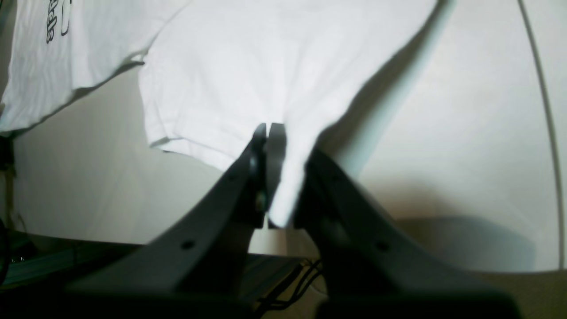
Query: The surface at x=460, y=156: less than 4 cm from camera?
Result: no
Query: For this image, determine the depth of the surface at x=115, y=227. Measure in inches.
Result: 9.1 in
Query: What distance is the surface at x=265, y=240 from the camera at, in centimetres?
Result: 14.4 cm
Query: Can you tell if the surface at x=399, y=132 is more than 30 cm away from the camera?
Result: no
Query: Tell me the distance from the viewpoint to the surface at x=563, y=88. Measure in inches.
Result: 3.1 in
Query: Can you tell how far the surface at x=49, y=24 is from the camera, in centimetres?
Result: 28.7 cm
